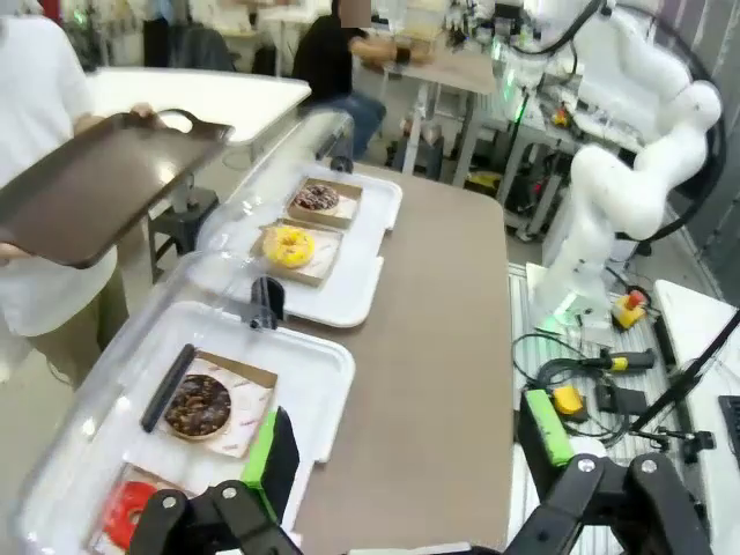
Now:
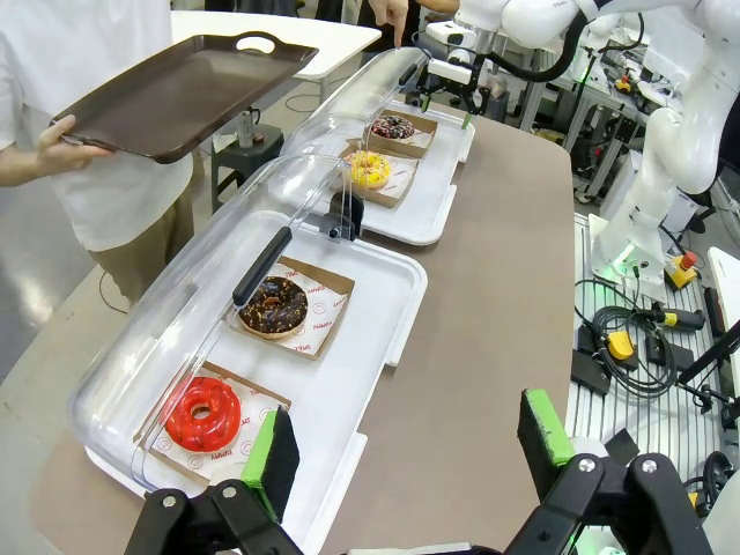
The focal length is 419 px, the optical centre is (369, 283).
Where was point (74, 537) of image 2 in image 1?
out of view
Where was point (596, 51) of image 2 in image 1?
[529, 89]
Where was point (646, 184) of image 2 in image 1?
[586, 231]
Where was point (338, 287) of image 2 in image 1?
[262, 380]
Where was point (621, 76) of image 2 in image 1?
[557, 111]
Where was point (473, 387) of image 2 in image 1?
[408, 474]
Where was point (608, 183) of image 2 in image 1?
[550, 217]
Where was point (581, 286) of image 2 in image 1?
[521, 342]
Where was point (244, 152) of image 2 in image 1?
[179, 217]
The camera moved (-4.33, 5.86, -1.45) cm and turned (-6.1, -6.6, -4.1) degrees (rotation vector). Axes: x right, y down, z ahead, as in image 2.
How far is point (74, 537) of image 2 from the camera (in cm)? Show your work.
In image 1: out of view, so can't triangulate
Estimated depth ~ 32.7 cm
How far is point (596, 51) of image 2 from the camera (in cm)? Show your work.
In image 1: (529, 89)
Lens distortion: too large to triangulate
Estimated depth ~ 174.7 cm
